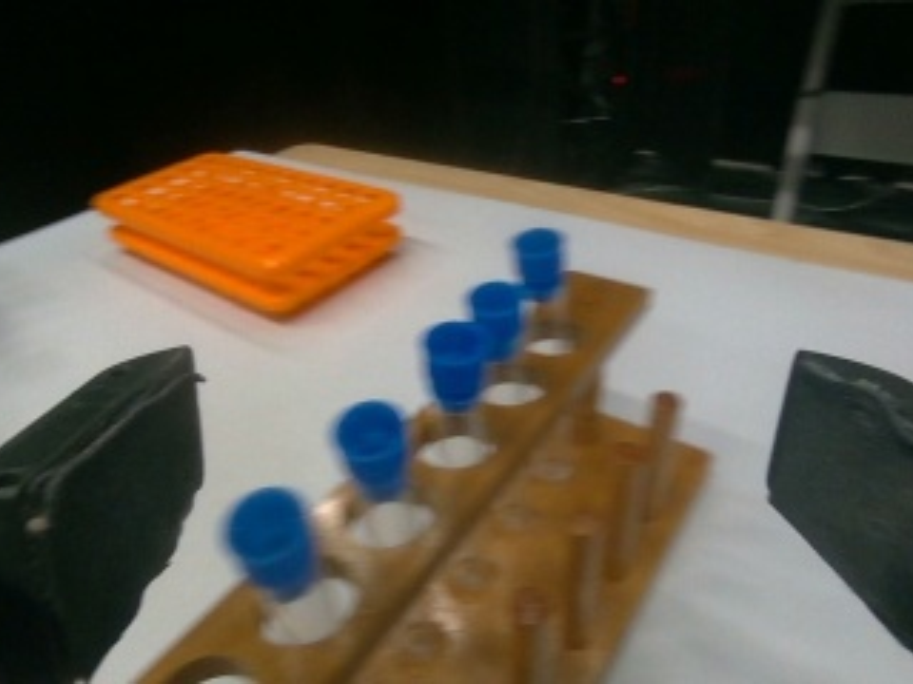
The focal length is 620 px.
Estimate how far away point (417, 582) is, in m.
0.14
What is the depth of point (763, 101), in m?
1.76
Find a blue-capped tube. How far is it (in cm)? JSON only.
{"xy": [537, 243], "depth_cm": 18.8}
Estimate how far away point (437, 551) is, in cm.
14.9
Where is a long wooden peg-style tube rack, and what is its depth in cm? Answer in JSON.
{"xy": [500, 602], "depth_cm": 21.1}
